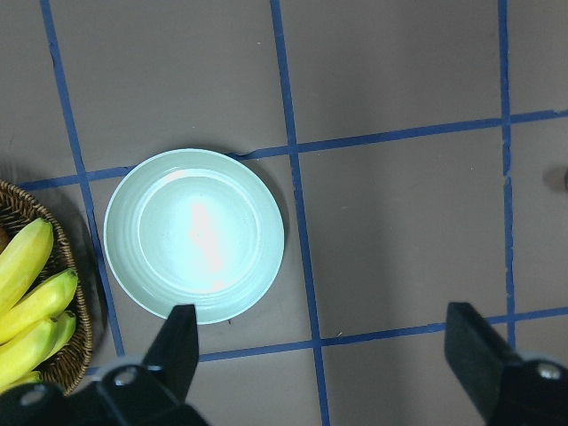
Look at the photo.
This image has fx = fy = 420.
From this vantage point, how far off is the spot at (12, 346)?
42.0 centimeters
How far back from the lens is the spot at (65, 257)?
44.4 centimeters
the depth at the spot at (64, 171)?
46.1 centimeters
